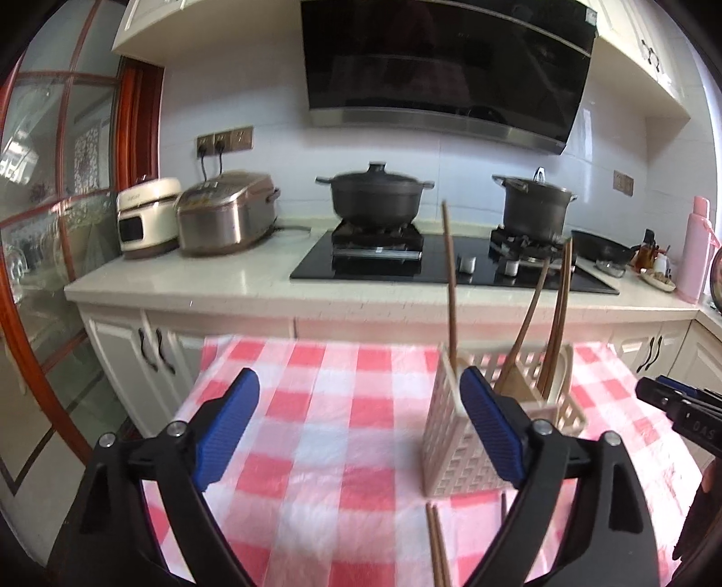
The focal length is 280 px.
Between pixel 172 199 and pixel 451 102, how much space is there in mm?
931

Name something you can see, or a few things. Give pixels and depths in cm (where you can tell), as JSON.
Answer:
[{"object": "pink flask", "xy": [697, 253]}, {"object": "cream perforated utensil holder", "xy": [456, 445], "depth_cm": 17.8}, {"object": "red-and-white checked tablecloth", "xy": [325, 407], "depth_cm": 35.4}, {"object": "counter", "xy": [190, 280], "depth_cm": 52.1}, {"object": "rice cooker", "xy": [226, 212], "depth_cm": 62.0}]

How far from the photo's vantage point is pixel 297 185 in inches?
36.94

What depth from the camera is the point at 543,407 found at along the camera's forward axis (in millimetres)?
156

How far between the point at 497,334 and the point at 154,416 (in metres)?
1.021

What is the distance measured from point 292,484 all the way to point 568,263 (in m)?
0.358

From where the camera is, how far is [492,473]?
0.654 ft

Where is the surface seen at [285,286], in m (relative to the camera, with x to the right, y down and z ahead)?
(-0.131, -0.018, 0.484)

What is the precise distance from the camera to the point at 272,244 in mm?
770

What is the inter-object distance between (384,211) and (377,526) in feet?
1.917

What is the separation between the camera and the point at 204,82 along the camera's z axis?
74.6 centimetres

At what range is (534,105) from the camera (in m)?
0.610

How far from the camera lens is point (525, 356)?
232 mm

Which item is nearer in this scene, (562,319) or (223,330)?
(562,319)

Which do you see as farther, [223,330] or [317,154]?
[317,154]

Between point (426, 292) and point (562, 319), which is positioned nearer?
point (562, 319)

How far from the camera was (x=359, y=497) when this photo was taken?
0.758 feet

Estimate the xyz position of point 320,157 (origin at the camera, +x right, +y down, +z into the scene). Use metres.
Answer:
(-0.140, -0.494, 0.892)
